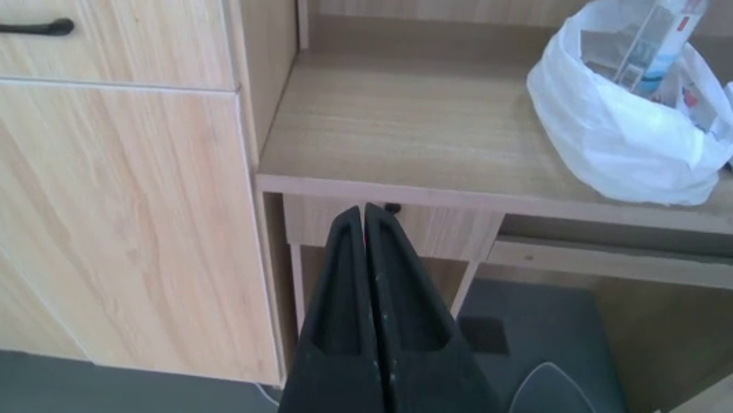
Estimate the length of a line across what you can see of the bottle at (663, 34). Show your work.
Physical size ≈ 5.3 cm
Edges: (644, 23), (683, 46)
Size in the image = √((683 - 644)² + (46 - 23)²) = 45 px
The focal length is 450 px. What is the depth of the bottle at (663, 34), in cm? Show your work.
Depth = focal length × physical size / size in the image = 450 × 5.3 / 45 = 53.0 cm
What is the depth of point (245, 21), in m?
0.41
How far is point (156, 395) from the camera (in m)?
0.95
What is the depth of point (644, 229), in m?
0.56
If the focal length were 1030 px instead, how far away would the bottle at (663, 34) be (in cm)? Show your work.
Depth = focal length × physical size / size in the image = 1030 × 5.3 / 45 = 121.3 cm
